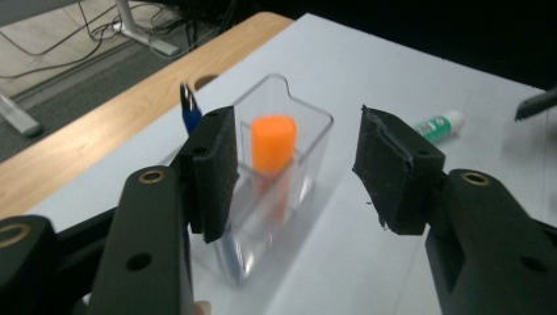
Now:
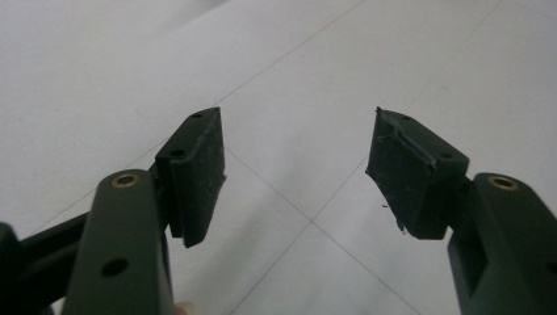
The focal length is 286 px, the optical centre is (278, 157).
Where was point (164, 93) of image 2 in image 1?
out of view
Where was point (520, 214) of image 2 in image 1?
on the gripper
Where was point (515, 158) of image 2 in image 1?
out of view
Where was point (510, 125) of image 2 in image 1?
out of view
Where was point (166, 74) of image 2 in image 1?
out of view
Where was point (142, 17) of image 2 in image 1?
out of view
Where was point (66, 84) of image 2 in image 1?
out of view
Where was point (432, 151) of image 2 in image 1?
on the gripper
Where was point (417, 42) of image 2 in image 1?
out of view
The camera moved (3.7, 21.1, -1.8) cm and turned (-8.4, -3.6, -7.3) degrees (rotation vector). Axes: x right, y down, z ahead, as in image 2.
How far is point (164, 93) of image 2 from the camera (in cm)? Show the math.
In image 1: out of view, so can't triangulate
Estimated depth ~ 18.4 cm
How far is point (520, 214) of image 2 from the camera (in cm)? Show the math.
In image 1: it moves with the camera, so can't triangulate
Estimated depth ~ 6.4 cm
